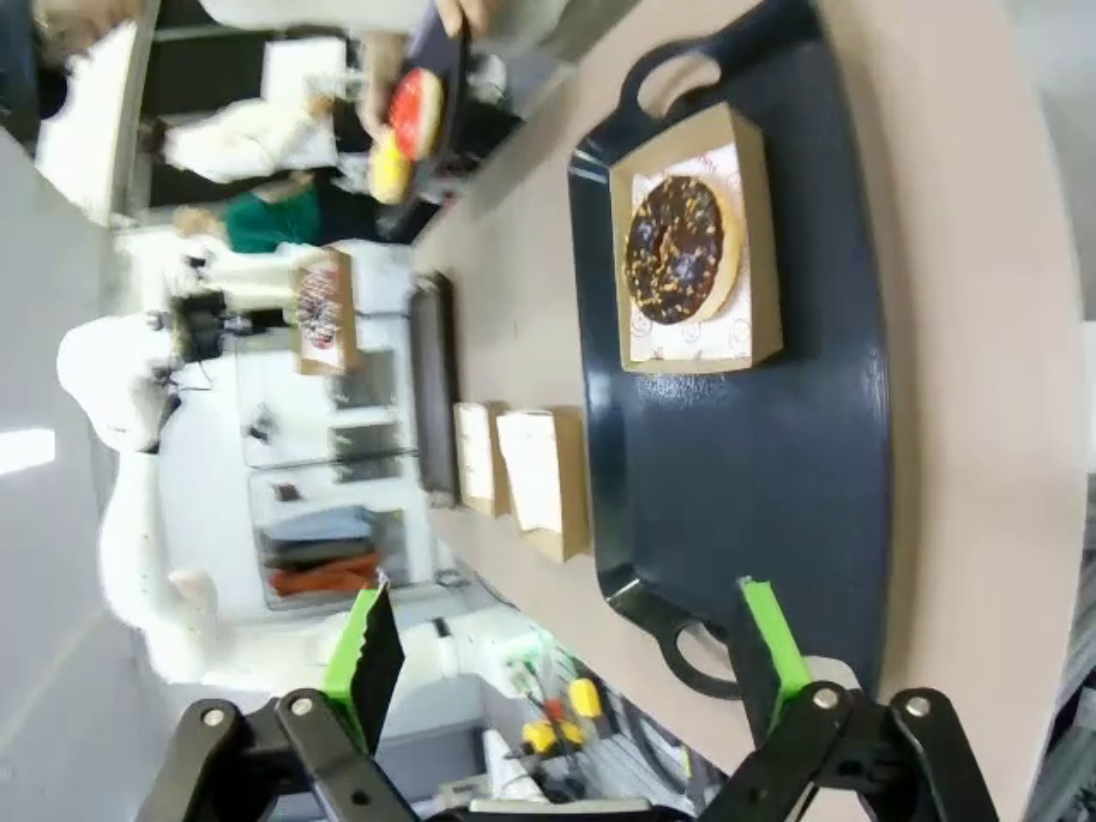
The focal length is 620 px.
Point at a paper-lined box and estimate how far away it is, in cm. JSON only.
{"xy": [542, 440], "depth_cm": 60.6}
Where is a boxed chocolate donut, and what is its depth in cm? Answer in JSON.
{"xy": [697, 291], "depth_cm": 33.6}
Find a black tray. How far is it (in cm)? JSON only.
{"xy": [750, 471], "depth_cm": 35.7}
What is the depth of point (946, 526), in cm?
23.9
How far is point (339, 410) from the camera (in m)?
4.070
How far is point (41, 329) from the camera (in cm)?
246.8
